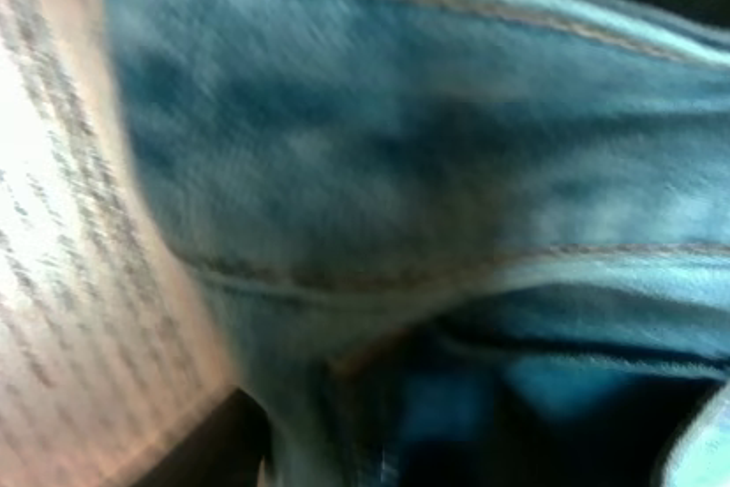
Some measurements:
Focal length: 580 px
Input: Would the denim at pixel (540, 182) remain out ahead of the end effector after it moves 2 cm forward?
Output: No
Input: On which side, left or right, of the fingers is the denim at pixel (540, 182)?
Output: Right
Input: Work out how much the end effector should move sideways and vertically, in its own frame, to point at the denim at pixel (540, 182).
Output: Right: 2.5 cm and up: 3.6 cm
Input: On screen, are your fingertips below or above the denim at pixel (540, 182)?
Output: Below
